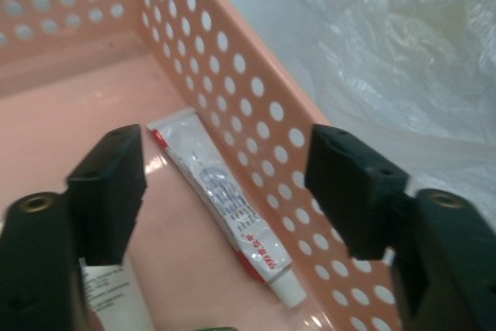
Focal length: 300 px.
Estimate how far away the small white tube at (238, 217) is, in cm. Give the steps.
Physical span ≈ 13.1 cm
Edges: (168, 116), (298, 302)
Apparent span = √((298 - 168)² + (302 - 116)²) = 227 px
Depth = focal length · physical span / apparent span = 300 · 13.1 / 227 = 17.3 cm
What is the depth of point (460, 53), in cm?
29.5
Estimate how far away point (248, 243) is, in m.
0.159
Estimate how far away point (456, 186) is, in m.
0.226
